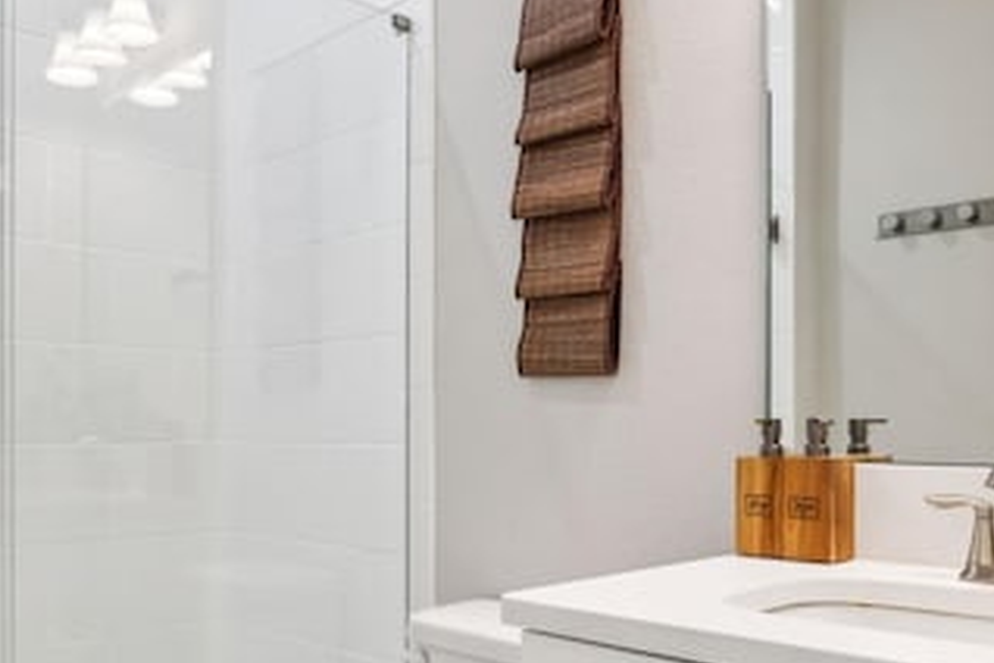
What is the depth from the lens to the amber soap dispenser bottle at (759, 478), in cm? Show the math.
Edge pixels: (763, 417), (755, 558)
Physical size across the line of sight ≈ 17.8 cm
Size in pixels = √((763 - 755)² + (558 - 417)²) = 141 px
Focal length ≈ 980 px
Distance = focal length · physical size / size in pixels = 980 · 17.8 / 141 = 123.7 cm
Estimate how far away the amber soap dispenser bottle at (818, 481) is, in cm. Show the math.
Edge pixels: (818, 417), (818, 563)
Physical size across the line of sight ≈ 17.8 cm
Size in pixels = 563 - 417 = 146 px
Distance = focal length · physical size / size in pixels = 980 · 17.8 / 146 = 119.5 cm
